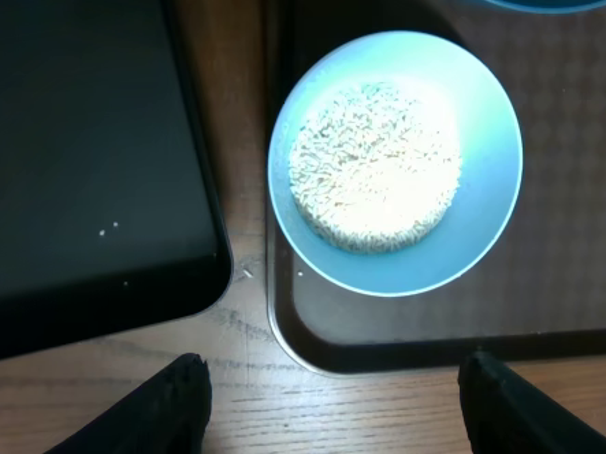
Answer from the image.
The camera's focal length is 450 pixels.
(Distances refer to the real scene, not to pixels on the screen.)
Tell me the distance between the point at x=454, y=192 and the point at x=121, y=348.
Approximately 0.206 m
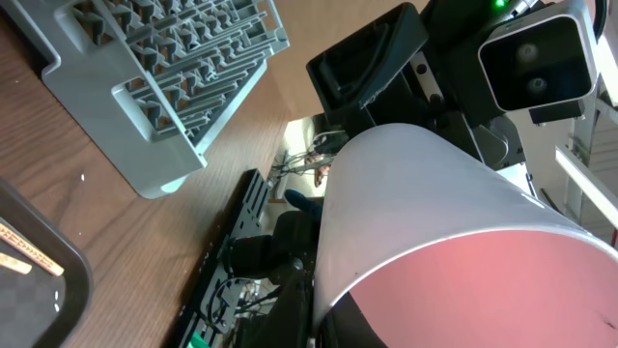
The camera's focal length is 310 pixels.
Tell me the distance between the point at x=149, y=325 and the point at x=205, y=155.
Approximately 0.257 m
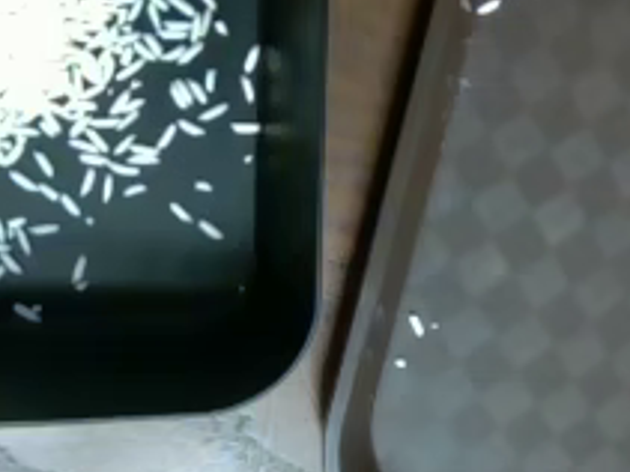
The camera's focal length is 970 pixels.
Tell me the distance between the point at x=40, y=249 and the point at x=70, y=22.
Approximately 0.053 m
